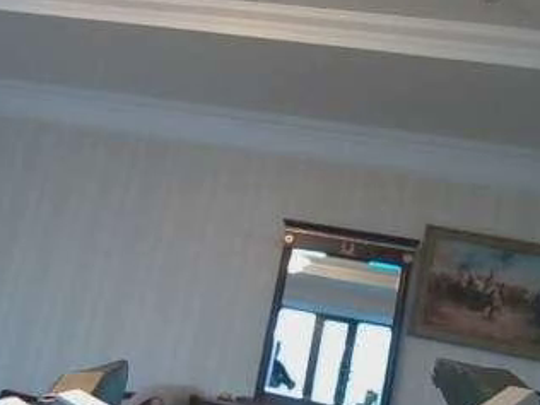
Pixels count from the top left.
- depth check: pixel (450, 74) beyond pixel (352, 111)? Reply YES or NO.
- NO
- Does the gap between the lens and pixel (337, 376) exceed 300cm? Reply YES or NO.
- YES
- Along the viewing direction, how far away is pixel (318, 36)?
- approximately 302cm
- Depth to pixel (137, 238), please.
- approximately 393cm
- What is the Euclidean distance between pixel (318, 36) and pixel (58, 294)?
- approximately 213cm
- Depth of pixel (284, 313) from the viewer?
- approximately 368cm
